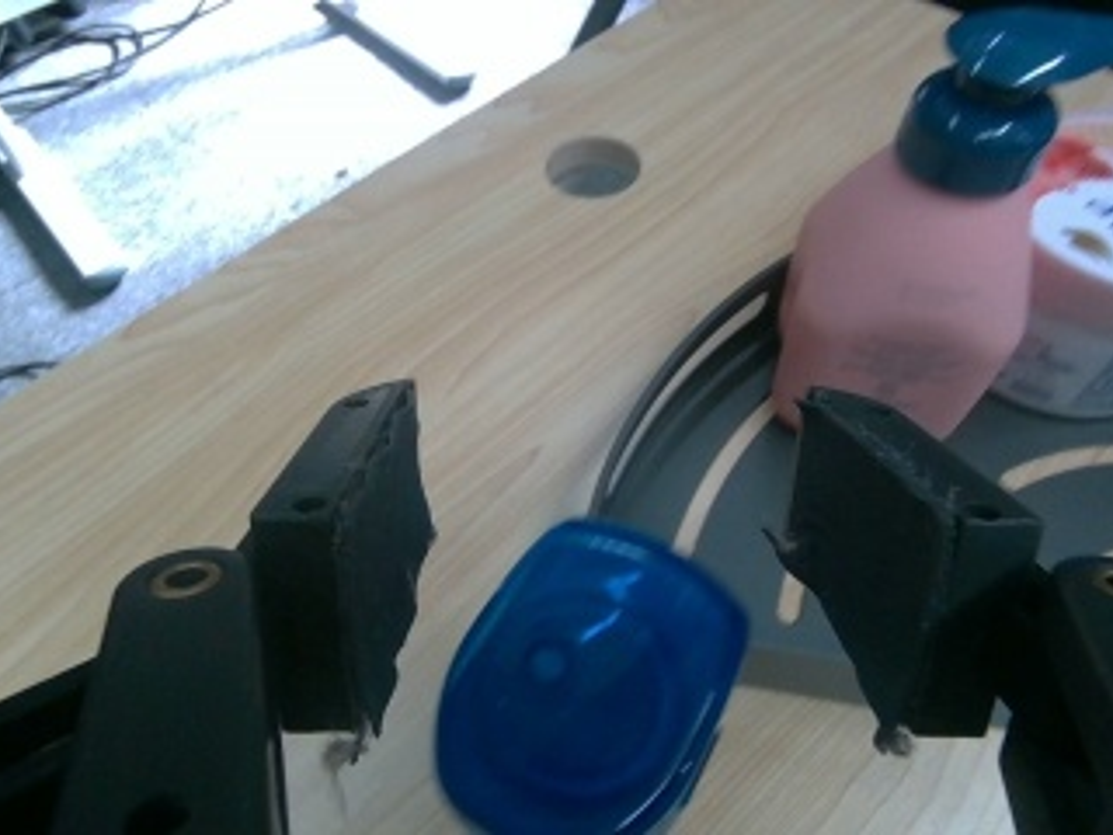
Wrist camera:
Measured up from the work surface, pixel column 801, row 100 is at 0.00 meters.
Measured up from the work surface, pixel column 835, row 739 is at 0.00 meters.
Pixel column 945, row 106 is 0.13 meters above the work surface.
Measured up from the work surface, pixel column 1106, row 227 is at 0.07 meters.
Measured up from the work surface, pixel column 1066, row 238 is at 0.07 meters.
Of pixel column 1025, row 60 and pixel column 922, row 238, pixel column 1025, row 60 is higher.
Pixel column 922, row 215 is 0.11 meters above the work surface.
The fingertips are 0.16 meters off the work surface.
